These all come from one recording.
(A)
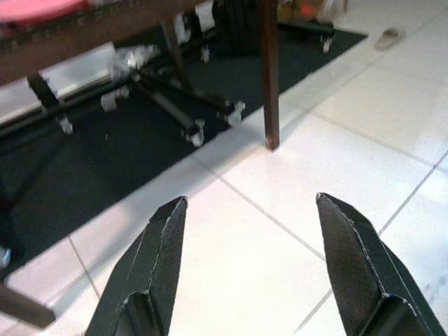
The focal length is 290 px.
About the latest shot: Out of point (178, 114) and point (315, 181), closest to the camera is point (315, 181).
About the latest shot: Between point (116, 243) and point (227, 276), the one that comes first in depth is point (227, 276).
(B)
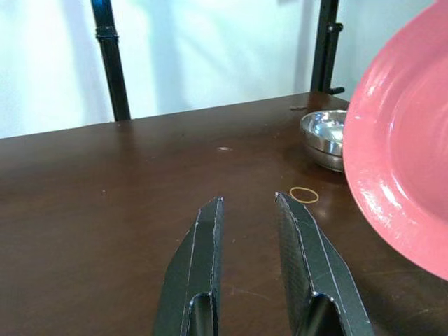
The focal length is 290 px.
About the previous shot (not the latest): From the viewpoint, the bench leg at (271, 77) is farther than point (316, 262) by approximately 12 cm.
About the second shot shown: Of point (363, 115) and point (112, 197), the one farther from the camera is point (112, 197).
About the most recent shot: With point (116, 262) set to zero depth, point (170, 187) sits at 12 cm.
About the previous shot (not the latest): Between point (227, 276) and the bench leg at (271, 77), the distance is 59 cm.
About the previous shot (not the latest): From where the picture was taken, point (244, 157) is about 106 cm away.
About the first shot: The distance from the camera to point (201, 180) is 101 cm.
